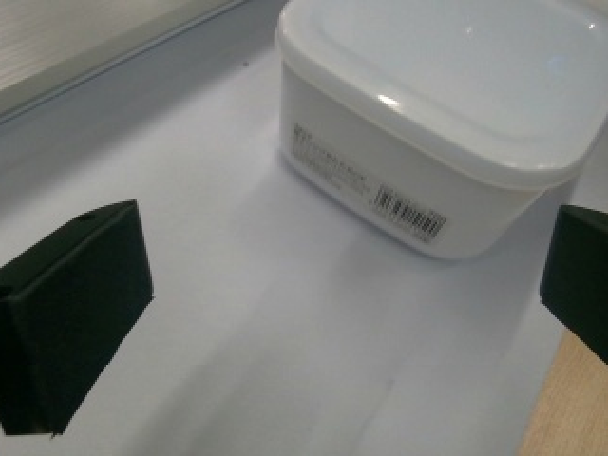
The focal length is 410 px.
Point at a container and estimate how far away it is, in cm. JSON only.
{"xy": [456, 105], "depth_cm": 13.2}
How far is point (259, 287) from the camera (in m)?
0.153
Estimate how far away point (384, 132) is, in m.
0.139
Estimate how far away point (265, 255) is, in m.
0.162
